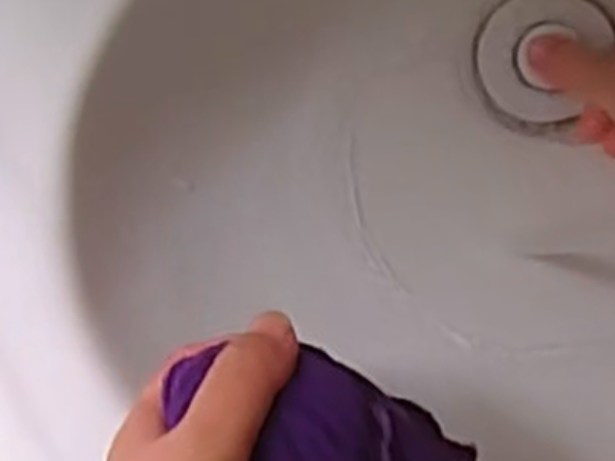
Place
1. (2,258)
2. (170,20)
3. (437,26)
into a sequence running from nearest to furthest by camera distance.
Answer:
(2,258) < (170,20) < (437,26)

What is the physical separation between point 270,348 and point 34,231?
11.3cm

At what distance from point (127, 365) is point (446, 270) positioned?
0.495 ft

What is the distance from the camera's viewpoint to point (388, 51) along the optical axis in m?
0.476

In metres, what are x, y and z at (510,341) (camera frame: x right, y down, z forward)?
(0.083, 0.045, 0.458)

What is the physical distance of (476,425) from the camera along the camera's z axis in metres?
0.442

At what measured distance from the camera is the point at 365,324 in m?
0.449

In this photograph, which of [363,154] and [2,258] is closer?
[2,258]

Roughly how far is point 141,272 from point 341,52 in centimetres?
14.2

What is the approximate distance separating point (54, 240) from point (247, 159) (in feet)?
0.336

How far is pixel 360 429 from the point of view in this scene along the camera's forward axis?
0.305m

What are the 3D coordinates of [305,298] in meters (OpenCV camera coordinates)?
(-0.001, 0.028, 0.442)

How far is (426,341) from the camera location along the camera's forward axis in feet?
1.490

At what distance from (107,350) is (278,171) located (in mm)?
115

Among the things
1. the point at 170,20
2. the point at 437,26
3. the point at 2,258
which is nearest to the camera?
the point at 2,258

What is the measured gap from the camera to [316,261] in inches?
17.73

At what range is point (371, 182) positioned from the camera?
0.471 meters

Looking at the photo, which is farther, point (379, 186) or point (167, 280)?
point (379, 186)

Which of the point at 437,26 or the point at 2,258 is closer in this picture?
the point at 2,258

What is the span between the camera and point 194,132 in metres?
0.435

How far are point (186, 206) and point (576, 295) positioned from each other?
169 mm

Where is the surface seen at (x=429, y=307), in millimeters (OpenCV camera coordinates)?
(51, 32, 459)

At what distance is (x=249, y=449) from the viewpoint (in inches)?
11.95
